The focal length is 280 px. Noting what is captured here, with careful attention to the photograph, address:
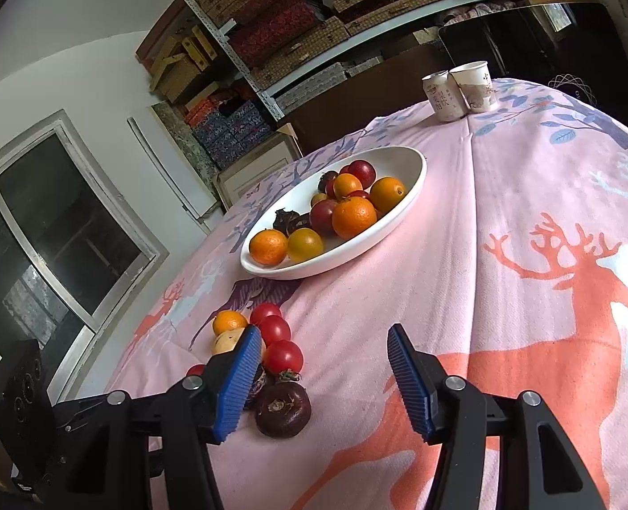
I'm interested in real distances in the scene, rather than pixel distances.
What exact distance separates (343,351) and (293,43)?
136.8 cm

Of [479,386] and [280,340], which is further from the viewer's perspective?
[280,340]

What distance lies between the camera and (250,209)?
2.231ft

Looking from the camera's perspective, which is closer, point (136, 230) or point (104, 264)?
point (104, 264)

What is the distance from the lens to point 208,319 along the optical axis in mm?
359

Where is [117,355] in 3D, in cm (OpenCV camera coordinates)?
(-94.3, 47.1, 99.9)

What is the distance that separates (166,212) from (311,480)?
1624 millimetres

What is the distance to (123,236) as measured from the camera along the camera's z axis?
1.290 metres

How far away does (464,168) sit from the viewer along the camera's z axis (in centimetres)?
27.0

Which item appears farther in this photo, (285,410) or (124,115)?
(124,115)

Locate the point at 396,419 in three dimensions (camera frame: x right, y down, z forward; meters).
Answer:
(0.043, 0.088, 0.123)

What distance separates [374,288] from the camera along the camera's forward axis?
220 mm

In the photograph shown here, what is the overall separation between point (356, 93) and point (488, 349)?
1.287 m

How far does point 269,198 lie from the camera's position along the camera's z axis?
64.1 centimetres

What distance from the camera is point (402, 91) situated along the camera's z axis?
40.27 inches

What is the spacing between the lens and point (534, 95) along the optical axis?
0.921 ft

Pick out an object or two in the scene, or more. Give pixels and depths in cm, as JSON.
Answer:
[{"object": "dark purple fruit", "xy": [282, 408], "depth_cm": 15.2}]

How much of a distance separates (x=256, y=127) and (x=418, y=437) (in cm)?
166.1
